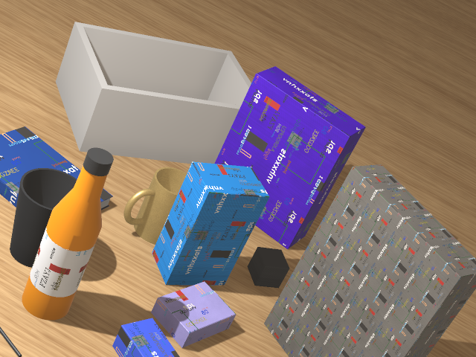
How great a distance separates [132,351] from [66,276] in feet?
0.390

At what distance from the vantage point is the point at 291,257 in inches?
53.70

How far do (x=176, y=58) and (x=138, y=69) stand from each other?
7.1 cm

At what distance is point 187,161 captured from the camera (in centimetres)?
146.2

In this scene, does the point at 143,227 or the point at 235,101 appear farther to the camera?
the point at 235,101

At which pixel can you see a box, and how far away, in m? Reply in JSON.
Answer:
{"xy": [209, 224], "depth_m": 1.149}

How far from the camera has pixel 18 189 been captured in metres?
1.206

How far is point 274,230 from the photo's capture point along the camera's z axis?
1.379 metres

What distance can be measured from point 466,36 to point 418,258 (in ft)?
5.927

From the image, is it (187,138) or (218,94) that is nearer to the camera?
(187,138)

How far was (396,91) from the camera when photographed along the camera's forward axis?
81.79 inches

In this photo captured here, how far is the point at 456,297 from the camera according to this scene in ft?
3.240

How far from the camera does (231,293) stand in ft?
4.057

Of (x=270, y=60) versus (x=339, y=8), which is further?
(x=339, y=8)

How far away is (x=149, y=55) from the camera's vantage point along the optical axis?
1.530m

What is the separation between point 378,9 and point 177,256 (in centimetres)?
156.6

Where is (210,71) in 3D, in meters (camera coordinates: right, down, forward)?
(-0.051, -0.197, 1.596)

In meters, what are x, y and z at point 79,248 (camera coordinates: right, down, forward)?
(-0.181, 0.080, 1.001)
